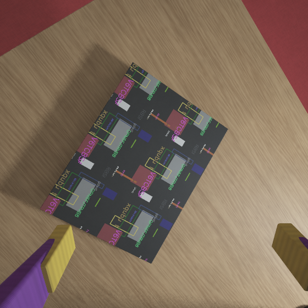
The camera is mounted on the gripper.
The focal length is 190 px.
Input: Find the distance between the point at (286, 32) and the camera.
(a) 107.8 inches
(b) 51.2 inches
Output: (b)
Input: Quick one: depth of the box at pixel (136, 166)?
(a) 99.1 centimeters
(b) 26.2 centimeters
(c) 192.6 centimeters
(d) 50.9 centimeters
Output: (b)
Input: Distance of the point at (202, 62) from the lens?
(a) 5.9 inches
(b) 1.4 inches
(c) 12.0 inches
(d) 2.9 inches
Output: (c)
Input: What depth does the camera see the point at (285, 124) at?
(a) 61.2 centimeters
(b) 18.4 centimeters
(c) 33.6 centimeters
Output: (c)
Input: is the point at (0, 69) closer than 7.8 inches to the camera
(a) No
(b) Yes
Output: (a)
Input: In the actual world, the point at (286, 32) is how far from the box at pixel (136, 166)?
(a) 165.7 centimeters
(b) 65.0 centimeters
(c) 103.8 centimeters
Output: (a)
